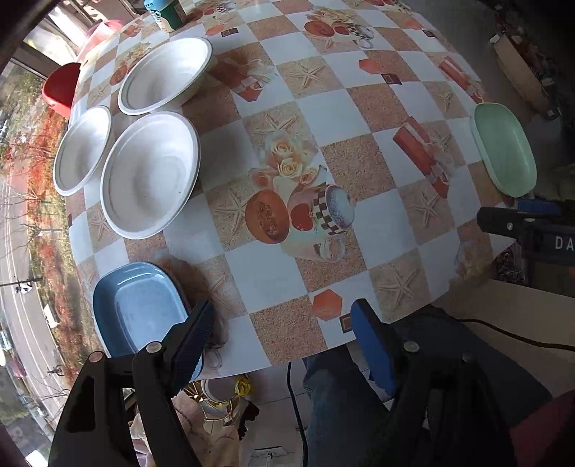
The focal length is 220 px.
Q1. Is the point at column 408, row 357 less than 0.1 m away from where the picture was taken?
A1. Yep

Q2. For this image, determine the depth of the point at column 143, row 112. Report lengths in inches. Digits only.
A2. 7.8

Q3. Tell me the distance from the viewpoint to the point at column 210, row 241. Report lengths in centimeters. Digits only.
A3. 24.1

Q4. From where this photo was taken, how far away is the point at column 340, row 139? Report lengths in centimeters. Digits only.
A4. 22.9

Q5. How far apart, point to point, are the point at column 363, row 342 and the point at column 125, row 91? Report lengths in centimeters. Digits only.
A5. 40.2

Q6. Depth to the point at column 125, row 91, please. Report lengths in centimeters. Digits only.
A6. 20.4

